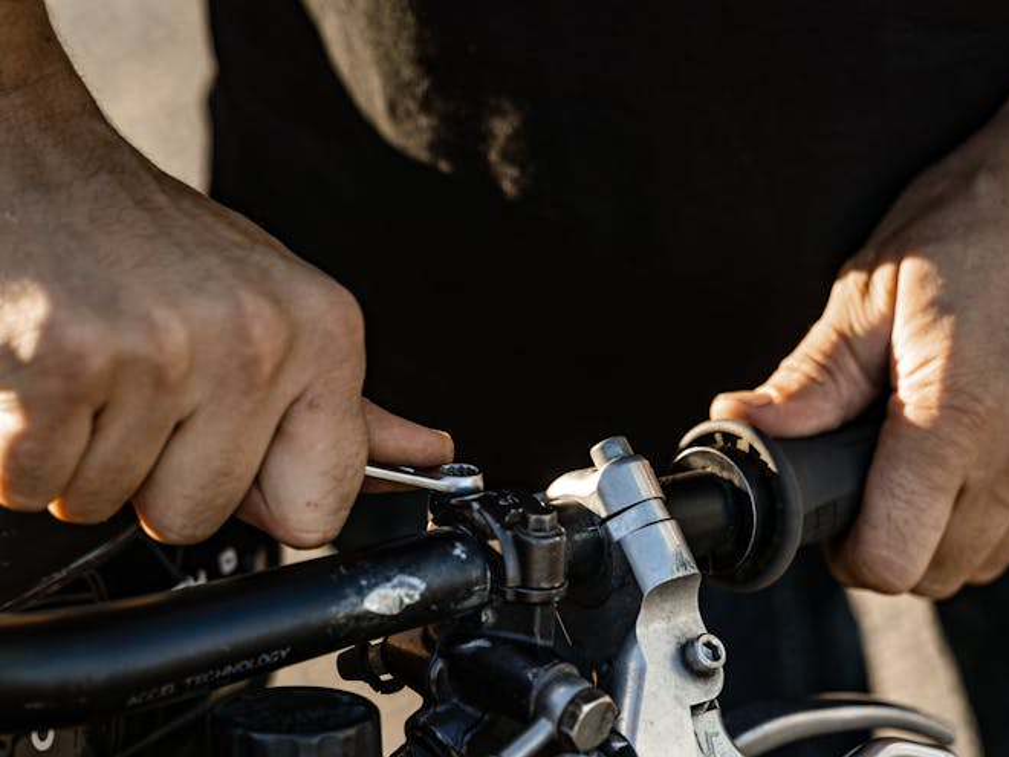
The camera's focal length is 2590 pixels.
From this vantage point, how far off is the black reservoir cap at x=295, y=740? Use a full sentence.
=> Seen from the camera, the black reservoir cap at x=295, y=740 lies at a depth of 29 in.
